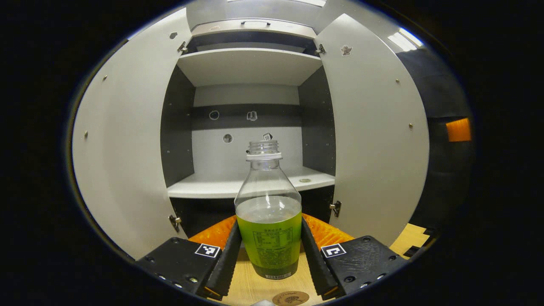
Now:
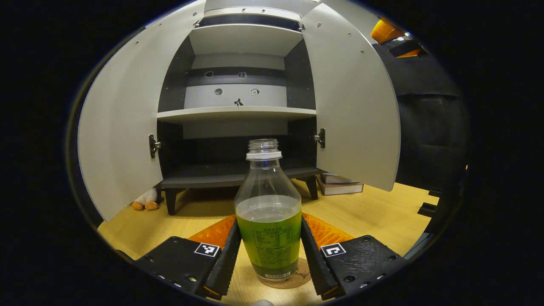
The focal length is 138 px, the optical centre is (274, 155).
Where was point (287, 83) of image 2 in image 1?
[303, 121]
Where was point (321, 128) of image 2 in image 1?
[338, 200]
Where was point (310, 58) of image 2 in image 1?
[333, 105]
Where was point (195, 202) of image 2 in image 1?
hidden
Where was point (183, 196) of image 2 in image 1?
hidden
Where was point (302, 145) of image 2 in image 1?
[318, 201]
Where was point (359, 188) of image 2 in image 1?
hidden
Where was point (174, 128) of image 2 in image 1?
hidden
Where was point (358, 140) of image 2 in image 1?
[369, 223]
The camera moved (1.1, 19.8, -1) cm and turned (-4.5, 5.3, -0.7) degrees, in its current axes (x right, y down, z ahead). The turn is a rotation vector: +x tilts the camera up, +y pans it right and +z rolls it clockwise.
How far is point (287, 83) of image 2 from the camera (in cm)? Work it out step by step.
Match in image 1: (303, 121)
Lens distortion: too large to triangulate
Estimated depth ≈ 58.4 cm
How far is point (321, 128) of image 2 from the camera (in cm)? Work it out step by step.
Match in image 1: (338, 200)
Lens distortion: too large to triangulate
Estimated depth ≈ 37.3 cm
